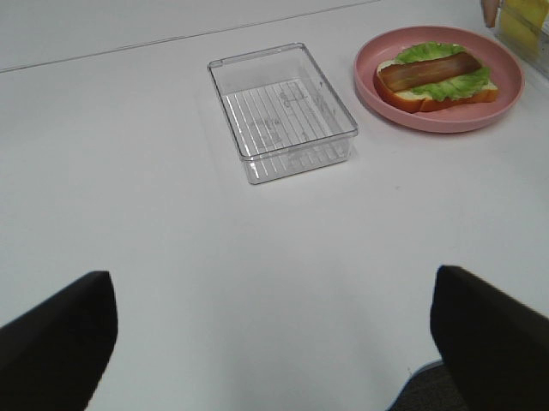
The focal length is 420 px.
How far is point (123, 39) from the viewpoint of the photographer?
68.7 cm

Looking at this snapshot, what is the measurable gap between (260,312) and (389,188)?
197mm

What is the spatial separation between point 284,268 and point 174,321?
109mm

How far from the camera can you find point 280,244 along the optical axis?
1.383 ft

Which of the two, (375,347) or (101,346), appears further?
(375,347)

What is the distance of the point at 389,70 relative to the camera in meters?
0.55

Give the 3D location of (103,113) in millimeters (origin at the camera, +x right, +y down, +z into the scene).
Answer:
(-226, -98, 567)

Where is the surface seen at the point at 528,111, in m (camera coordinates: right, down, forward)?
(0.320, -0.094, 0.535)

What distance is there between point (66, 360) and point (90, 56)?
658 millimetres

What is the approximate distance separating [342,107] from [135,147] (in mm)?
255

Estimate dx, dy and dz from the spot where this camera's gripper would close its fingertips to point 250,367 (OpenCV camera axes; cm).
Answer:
(-1.8, 11.5, 22.4)

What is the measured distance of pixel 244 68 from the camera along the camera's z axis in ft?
1.86

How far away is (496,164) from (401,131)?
0.362ft

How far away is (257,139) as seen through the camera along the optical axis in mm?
523

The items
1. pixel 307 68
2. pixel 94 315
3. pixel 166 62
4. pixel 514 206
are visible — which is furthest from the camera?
pixel 166 62

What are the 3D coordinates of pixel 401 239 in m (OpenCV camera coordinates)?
(0.127, 0.052, 0.419)

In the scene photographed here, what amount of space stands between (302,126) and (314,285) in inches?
8.74

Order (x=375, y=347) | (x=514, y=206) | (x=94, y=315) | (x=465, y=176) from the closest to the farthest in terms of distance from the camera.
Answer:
(x=94, y=315) → (x=375, y=347) → (x=514, y=206) → (x=465, y=176)

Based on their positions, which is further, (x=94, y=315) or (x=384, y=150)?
(x=384, y=150)

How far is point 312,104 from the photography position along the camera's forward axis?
56.2 centimetres

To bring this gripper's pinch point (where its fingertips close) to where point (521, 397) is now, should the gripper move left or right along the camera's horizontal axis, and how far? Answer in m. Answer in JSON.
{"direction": "right", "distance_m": 0.049}

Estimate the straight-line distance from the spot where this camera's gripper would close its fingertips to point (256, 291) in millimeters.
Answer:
276

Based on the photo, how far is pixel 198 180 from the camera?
0.48 metres

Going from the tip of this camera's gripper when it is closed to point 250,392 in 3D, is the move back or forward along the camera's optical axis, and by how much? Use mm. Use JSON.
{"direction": "forward", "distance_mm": 212}

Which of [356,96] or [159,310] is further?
[356,96]

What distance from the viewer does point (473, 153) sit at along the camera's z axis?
491mm

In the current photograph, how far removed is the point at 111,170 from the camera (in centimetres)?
49.8
